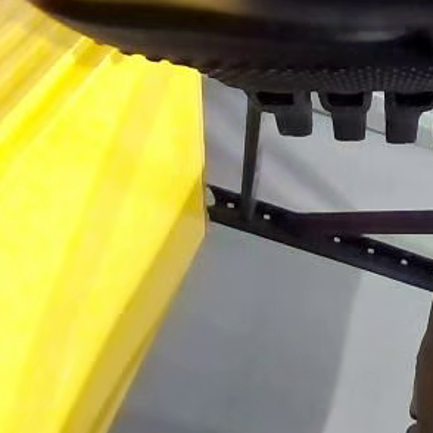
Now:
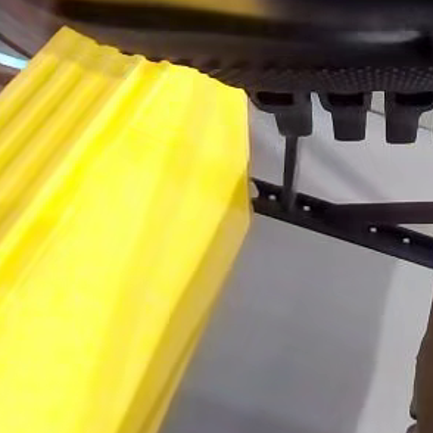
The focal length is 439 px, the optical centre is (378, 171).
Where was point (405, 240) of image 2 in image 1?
[370, 251]
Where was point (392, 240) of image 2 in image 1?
[355, 251]
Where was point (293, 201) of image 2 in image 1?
[253, 209]
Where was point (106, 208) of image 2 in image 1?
[32, 207]
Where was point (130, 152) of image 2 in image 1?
[62, 146]
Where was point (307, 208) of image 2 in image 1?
[267, 217]
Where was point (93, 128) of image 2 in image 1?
[15, 116]
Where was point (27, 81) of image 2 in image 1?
out of view
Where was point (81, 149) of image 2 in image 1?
out of view
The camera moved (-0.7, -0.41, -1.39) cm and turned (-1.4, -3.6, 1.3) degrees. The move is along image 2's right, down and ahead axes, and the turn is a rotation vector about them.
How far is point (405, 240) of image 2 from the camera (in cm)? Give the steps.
In image 1: (370, 251)
Lens distortion: small
Without the rotation = (370, 251) rotated by (1.4, 3.6, -1.3) degrees = (399, 240)
Parallax in x = 399 − 405 = -6 px, too small to triangulate
Depth by eye ≈ 69.1 cm
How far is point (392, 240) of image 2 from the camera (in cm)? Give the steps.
In image 1: (355, 251)
Lens distortion: small
Without the rotation = (355, 251) rotated by (1.4, 3.6, -1.3) degrees = (384, 240)
Parallax in x = 384 − 392 = -8 px, too small to triangulate
Depth by eye ≈ 69.5 cm
